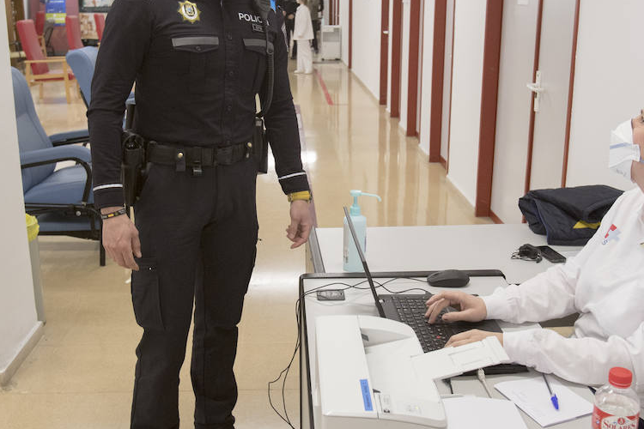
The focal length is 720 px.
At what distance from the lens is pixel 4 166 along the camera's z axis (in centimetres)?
284

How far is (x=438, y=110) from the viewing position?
21.8 feet

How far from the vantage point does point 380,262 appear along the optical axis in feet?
7.13

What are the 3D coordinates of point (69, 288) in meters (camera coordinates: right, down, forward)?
(-1.33, 0.39, 3.81)

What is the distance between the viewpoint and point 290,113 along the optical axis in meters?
2.24

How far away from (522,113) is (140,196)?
2965mm

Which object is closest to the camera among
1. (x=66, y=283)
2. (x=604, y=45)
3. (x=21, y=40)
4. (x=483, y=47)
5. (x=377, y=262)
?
(x=377, y=262)

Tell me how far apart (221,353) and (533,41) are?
107 inches

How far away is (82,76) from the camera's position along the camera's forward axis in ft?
14.5

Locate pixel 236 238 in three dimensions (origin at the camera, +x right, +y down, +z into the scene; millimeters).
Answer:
(-246, 67, 2083)

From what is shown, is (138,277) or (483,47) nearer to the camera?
(138,277)

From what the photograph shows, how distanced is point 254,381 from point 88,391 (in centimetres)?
65

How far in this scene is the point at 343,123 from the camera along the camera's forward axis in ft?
28.3

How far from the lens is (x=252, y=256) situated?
2208 millimetres

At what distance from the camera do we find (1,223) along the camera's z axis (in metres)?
2.84

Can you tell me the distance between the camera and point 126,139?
1.89 meters

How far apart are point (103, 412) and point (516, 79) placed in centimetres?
305

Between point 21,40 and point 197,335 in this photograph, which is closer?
point 197,335

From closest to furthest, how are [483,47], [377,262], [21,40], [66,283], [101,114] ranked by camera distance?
[101,114] → [377,262] → [66,283] → [483,47] → [21,40]

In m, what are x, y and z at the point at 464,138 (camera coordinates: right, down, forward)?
(1.09, -0.58, 5.49)

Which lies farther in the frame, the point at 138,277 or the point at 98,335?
the point at 98,335

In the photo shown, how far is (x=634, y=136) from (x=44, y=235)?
3493mm

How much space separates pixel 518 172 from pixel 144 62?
3062 mm
